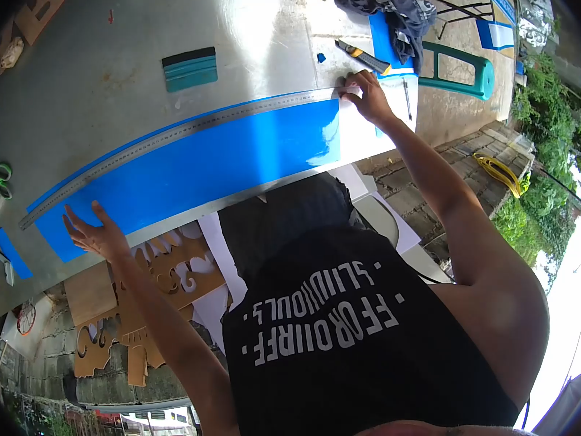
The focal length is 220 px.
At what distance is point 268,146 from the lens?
0.475 m

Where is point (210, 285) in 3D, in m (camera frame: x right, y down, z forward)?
(-0.409, 0.348, 1.063)

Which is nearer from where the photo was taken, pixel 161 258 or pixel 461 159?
pixel 161 258

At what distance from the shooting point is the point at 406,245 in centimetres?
111.0

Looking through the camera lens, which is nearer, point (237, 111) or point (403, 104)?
point (237, 111)

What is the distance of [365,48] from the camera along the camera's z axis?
400mm

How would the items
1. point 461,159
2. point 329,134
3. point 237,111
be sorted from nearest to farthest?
1. point 237,111
2. point 329,134
3. point 461,159

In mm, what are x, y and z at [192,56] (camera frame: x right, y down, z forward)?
(-176, -292, 295)

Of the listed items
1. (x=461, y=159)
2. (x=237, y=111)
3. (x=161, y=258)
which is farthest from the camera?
(x=461, y=159)

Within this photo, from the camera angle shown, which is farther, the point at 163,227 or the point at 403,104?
the point at 403,104

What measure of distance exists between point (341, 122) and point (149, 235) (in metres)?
0.577

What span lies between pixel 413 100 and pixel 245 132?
533mm

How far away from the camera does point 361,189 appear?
1322 millimetres

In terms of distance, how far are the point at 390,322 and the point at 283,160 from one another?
42.8cm

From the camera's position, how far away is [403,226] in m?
1.169

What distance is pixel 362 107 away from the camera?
0.432 metres

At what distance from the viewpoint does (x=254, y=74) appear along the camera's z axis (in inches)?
14.52

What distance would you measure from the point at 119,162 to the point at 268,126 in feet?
1.069

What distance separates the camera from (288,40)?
345 mm

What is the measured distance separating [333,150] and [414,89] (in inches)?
13.78

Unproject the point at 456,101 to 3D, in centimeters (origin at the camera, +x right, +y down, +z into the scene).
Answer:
(190.8, -132.7, 176.0)

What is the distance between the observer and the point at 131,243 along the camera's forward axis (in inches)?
17.81

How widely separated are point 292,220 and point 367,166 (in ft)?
4.635
